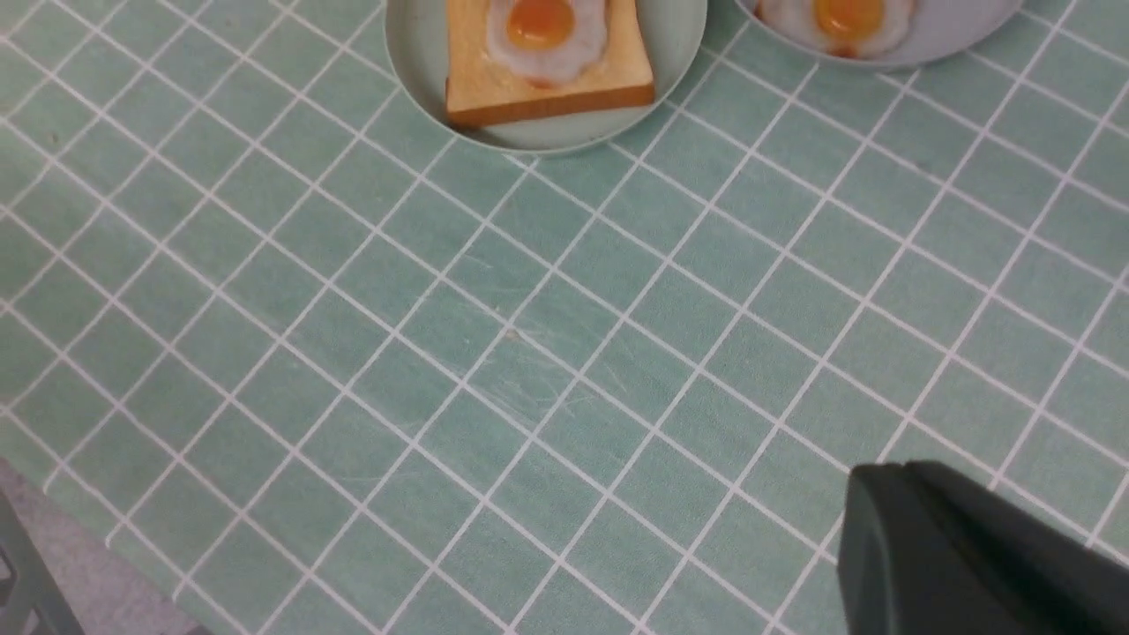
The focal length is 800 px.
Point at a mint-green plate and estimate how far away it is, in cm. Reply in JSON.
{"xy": [409, 27], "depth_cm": 48.6}
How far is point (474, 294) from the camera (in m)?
0.438
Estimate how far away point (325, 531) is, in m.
0.406
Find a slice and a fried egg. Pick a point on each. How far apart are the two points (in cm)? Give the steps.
Slice: pixel (496, 98), depth ≈ 45.1 cm
Fried egg: pixel (547, 33), depth ≈ 45.1 cm
Difference across the image ≈ 4.6 cm
Depth difference = 45.1 − 45.1 = 0.0 cm
Distance = √(difference across the image² + depth difference²) = √(4.6² + 0.0²) = 4.6 cm
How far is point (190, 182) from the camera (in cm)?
47.6
